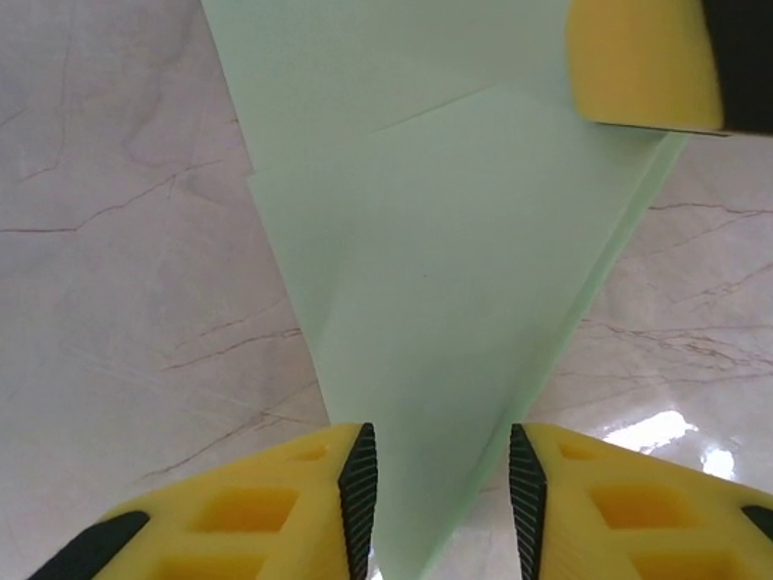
[INFO] sideways and up-down TCP shift to the paper at (448, 249): right by 0.1 centimetres, up by 2.2 centimetres
[INFO] sensor-to-paper at (448, 249) distance: 11.0 centimetres
